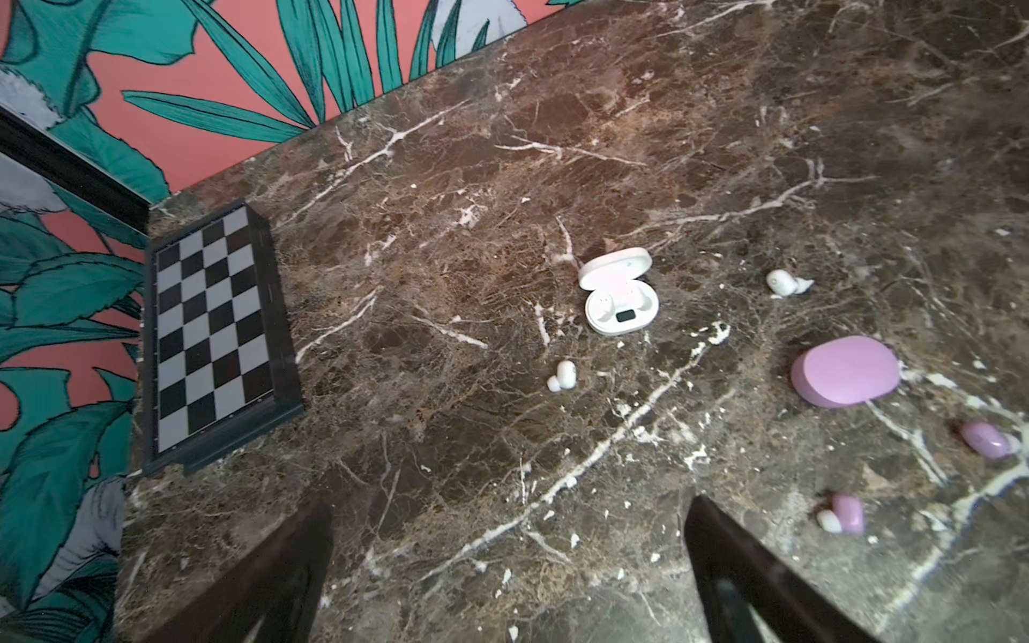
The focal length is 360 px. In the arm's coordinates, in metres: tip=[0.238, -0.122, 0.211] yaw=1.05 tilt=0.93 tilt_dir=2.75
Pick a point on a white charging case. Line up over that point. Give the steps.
White charging case: pixel (623, 304)
Spot straight below the gripper: (547, 505)
Gap right in the picture: about 0.073 m
Gap up in the picture: about 0.141 m
Picture right, in the arm's axes = (cos(yaw), sin(yaw)) = (cos(1.05), sin(1.05)) = (0.498, 0.867)
Picture up, in the arm's axes = (-sin(yaw), cos(yaw)) = (-0.867, 0.498)
Move = gap right * picture right + gap up * picture up = 0.073 * (0.498, 0.867) + 0.141 * (-0.867, 0.498) = (-0.086, 0.134) m
Goal = tip + move = (0.238, -0.122) + (-0.086, 0.134) = (0.152, 0.012) m
Distance to move = sqrt((-0.086)^2 + 0.134^2) = 0.159 m
Already lined up (within 0.02 m)? 0.159 >= 0.02, so no
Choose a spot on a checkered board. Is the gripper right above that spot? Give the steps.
Checkered board: pixel (220, 356)
Spot straight below the gripper: (547, 505)
Gap right in the picture: about -0.296 m
Gap up in the picture: about 0.118 m
Picture right, in the arm's axes = (cos(yaw), sin(yaw)) = (cos(1.05), sin(1.05)) = (0.498, 0.867)
Picture up, in the arm's axes = (-sin(yaw), cos(yaw)) = (-0.867, 0.498)
Move = gap right * picture right + gap up * picture up = -0.296 * (0.498, 0.867) + 0.118 * (-0.867, 0.498) = (-0.250, -0.198) m
Goal = tip + move = (0.238, -0.122) + (-0.250, -0.198) = (-0.012, -0.320) m
Distance to move = sqrt((-0.250)^2 + (-0.198)^2) = 0.319 m
Lined up (within 0.02 m)? 0.319 >= 0.02, so no
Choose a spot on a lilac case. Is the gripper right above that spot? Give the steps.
Lilac case: pixel (848, 371)
Spot straight below the gripper: (547, 505)
Gap right in the picture: about 0.213 m
Gap up in the picture: about 0.076 m
Picture right, in the arm's axes = (cos(yaw), sin(yaw)) = (cos(1.05), sin(1.05)) = (0.498, 0.867)
Picture up, in the arm's axes = (-sin(yaw), cos(yaw)) = (-0.867, 0.498)
Move = gap right * picture right + gap up * picture up = 0.213 * (0.498, 0.867) + 0.076 * (-0.867, 0.498) = (0.040, 0.223) m
Goal = tip + move = (0.238, -0.122) + (0.040, 0.223) = (0.278, 0.101) m
Distance to move = sqrt(0.040^2 + 0.223^2) = 0.227 m
Lined up (within 0.02 m)? 0.227 >= 0.02, so no
